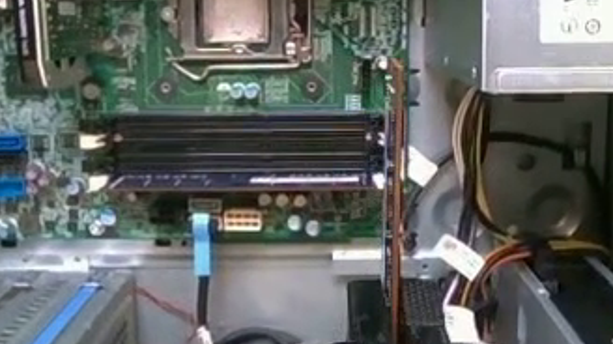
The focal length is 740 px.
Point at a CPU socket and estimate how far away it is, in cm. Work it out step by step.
Location: (243, 17)
Endpoints: (174, 24), (311, 18)
Size in the image = √((311 - 174)² + (24 - 18)²) = 137 px
Physical size ≈ 6.9 cm
Depth = focal length × physical size / size in the image = 740 × 6.9 / 137 = 37.3 cm
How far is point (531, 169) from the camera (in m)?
0.397
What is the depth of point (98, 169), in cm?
36.9
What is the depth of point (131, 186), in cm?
36.5
